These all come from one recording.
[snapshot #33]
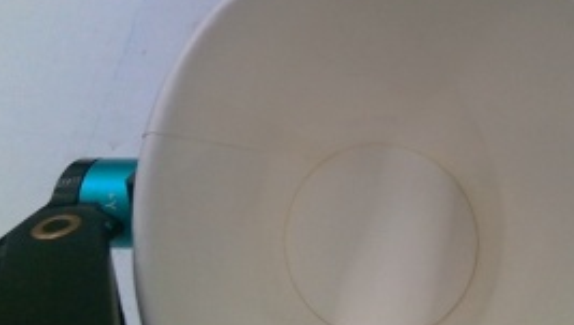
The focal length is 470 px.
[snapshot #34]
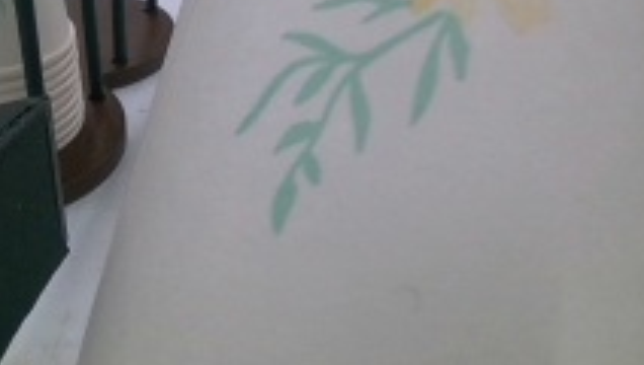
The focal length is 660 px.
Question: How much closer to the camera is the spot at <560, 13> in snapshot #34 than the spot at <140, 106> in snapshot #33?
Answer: 187 millimetres

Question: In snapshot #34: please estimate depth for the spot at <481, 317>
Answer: 54 millimetres

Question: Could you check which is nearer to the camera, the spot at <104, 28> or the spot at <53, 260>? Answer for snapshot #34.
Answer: the spot at <53, 260>

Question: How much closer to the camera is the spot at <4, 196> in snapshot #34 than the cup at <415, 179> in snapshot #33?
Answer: 42 millimetres

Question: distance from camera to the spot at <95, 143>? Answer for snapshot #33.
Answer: 245 millimetres

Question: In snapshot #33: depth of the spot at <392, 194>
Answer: 119 millimetres

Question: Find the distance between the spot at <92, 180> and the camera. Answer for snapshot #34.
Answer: 283 millimetres

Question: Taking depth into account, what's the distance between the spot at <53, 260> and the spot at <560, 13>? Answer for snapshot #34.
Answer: 68 millimetres

